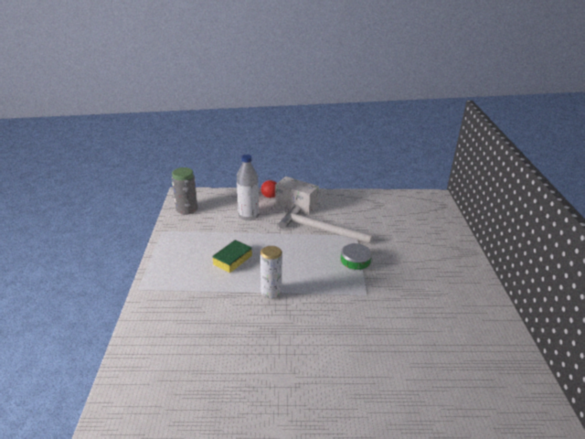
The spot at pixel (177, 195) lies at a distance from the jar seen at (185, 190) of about 0.03 m.
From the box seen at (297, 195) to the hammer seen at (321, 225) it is 0.14 m.
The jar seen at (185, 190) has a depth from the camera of 1.48 m.
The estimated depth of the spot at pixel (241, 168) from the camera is 1.44 m.
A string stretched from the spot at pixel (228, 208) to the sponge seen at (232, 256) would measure 0.30 m.
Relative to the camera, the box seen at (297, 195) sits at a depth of 1.54 m.
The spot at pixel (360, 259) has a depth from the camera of 1.30 m.
